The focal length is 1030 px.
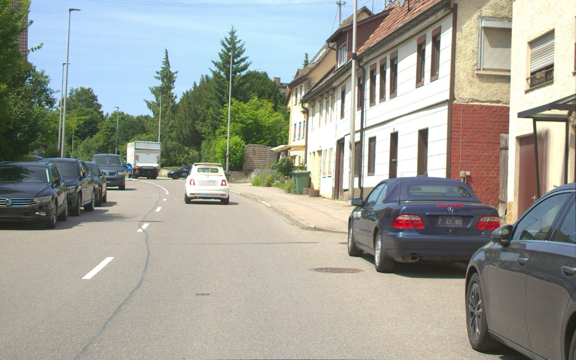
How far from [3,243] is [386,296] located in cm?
886

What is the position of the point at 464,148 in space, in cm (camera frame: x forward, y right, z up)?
(2447, 425, 65)

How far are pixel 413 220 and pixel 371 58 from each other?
21.0m

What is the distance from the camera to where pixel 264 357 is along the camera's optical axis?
26.7ft

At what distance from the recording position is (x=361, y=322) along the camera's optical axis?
995cm

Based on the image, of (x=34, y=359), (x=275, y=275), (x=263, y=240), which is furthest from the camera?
(x=263, y=240)

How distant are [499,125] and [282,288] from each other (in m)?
13.3

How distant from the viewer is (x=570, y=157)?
65.7 feet

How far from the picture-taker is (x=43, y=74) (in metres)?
40.1

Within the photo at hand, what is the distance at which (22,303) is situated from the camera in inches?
431

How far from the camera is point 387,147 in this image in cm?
3214

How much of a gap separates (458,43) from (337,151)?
746 inches

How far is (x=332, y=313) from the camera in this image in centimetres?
1058

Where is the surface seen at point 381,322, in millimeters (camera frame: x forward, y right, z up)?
(9904, 923, -1401)

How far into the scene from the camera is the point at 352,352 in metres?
8.38

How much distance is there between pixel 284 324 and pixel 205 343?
3.65 ft

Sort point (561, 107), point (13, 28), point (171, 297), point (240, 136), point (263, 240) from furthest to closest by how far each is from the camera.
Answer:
point (240, 136) > point (13, 28) > point (263, 240) > point (561, 107) > point (171, 297)

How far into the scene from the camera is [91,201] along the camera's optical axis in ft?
92.8

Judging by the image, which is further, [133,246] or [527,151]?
[527,151]

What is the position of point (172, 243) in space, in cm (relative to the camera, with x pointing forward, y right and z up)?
(1906, -210, -123)

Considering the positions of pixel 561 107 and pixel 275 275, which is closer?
pixel 275 275

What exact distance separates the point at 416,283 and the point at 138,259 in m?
4.67

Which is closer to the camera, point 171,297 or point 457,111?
point 171,297
